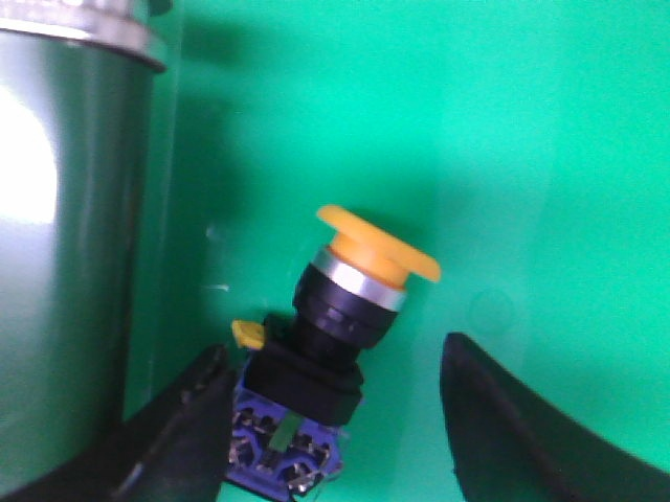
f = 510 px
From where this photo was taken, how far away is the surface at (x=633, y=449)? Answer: Somewhere near 18.0 cm.
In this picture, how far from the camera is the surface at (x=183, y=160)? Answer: The surface at (x=183, y=160) sits about 15.7 cm away.
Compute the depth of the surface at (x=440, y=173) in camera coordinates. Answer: 17.0 cm or so.
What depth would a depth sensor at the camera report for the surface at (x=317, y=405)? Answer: Depth: 13.4 cm.
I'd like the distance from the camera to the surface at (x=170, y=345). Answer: Depth: 16.0 cm.
